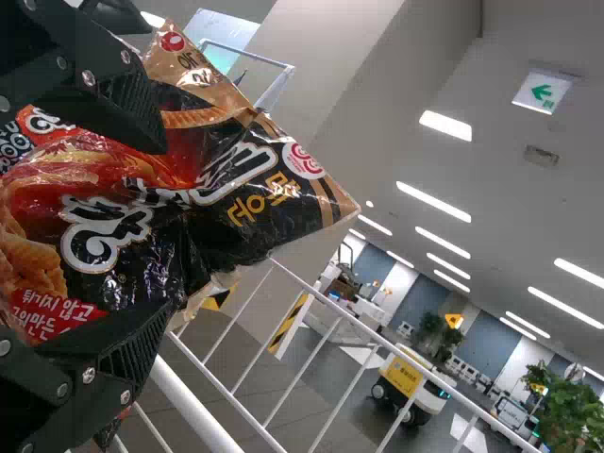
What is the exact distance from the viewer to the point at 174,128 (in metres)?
0.196

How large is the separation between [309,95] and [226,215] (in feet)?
5.002

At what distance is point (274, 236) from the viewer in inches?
7.32

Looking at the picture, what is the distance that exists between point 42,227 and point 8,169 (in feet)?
0.443

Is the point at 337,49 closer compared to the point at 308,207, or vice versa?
the point at 308,207

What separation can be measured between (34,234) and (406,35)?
1.835m

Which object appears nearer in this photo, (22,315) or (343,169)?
(22,315)

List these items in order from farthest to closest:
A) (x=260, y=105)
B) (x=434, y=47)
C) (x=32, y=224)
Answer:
(x=434, y=47), (x=260, y=105), (x=32, y=224)

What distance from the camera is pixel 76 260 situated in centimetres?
16.5

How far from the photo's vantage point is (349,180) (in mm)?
1860

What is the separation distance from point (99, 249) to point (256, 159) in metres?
0.085

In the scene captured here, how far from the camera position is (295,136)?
156.8cm

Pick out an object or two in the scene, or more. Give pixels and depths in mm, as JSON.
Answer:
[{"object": "bag", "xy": [256, 202], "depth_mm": 181}]

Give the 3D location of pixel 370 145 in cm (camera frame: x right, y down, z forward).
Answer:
(32.2, -39.5, 186.8)

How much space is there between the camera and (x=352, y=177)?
6.112 ft

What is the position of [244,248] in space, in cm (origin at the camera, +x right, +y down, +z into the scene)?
(-3.1, 1.2, 19.0)

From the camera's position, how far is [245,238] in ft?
0.610

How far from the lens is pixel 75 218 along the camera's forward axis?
0.169 meters
